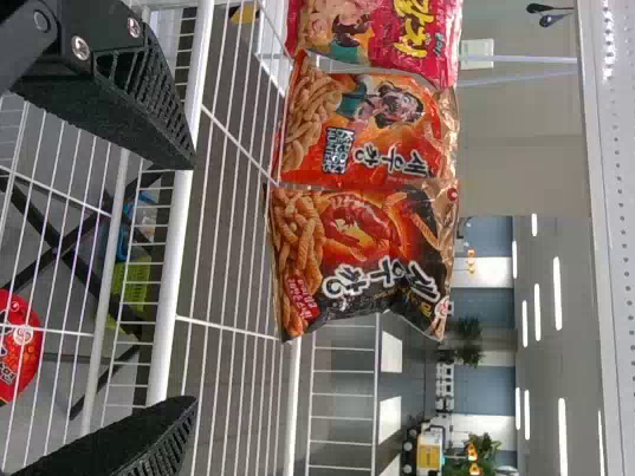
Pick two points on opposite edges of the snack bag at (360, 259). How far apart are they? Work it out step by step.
Actual span ~ 18.2 cm
Opposite edges: (274, 259), (452, 259)
Apparent span = 452 - 274 = 178 px
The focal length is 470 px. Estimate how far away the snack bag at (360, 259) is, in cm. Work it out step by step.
Distance from the camera = focal length * actual span / apparent span = 470 * 18.2 / 178 = 48.1 cm
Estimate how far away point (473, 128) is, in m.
1.662
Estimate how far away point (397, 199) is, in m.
0.464
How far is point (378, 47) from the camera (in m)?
0.551
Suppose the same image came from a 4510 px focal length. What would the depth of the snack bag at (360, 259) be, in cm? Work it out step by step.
Distance from the camera = focal length * actual span / apparent span = 4510 * 18.2 / 178 = 461.1 cm
